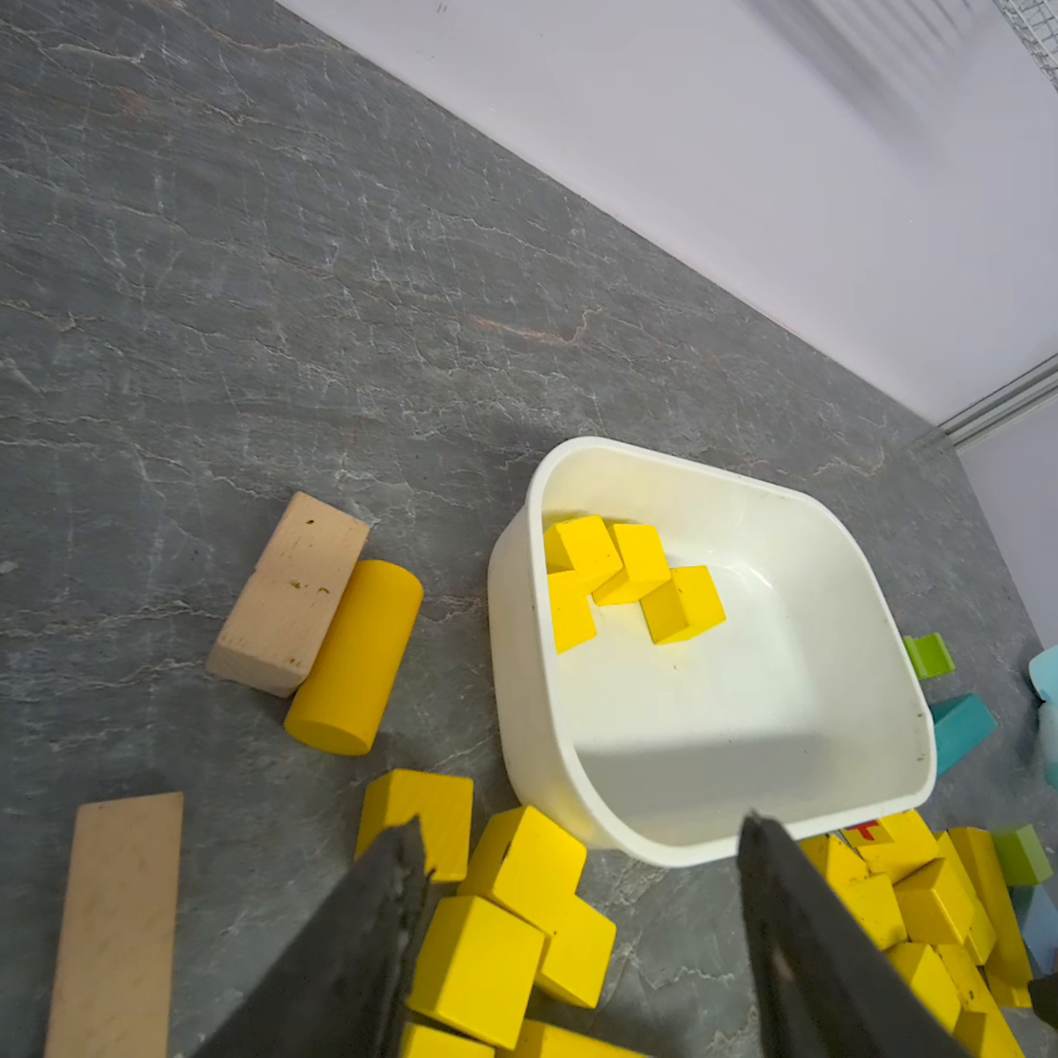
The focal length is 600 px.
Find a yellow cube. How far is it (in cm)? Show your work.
Location: (405, 795)
Edge pixels: (361, 817), (469, 832)
Size in pixels = sqrt((469 - 361)^2 + (832 - 817)^2) = 109 px
Real size: about 3.7 cm
Distance from the camera = focal length * real size / size in pixels = 600 * 3.7 / 109 = 20.4 cm
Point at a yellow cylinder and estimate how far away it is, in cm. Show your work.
Location: (340, 699)
Edge pixels: (321, 644), (397, 672)
Size in pixels = sqrt((397 - 321)^2 + (672 - 644)^2) = 81 px
Real size: about 2.7 cm
Distance from the camera = focal length * real size / size in pixels = 600 * 2.7 / 81 = 20.0 cm
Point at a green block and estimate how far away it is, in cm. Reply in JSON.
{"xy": [1022, 853], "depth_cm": 39.4}
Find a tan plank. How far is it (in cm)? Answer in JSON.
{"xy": [111, 1004], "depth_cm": 14.9}
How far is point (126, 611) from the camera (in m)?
0.20
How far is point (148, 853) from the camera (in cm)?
16.4
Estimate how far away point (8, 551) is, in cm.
18.8
